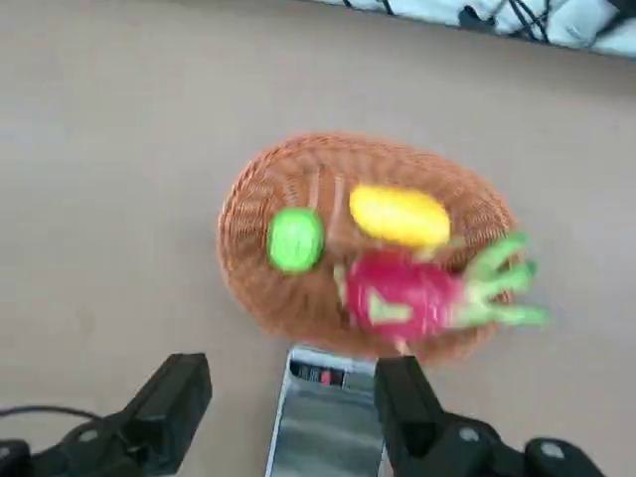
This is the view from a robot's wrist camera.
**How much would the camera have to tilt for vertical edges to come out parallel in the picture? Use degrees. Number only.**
85

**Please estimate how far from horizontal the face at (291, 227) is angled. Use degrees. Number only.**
11

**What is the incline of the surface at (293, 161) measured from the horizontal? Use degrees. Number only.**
68

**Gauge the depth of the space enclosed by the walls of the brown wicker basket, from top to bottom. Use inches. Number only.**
2.3

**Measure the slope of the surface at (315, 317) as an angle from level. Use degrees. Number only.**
56

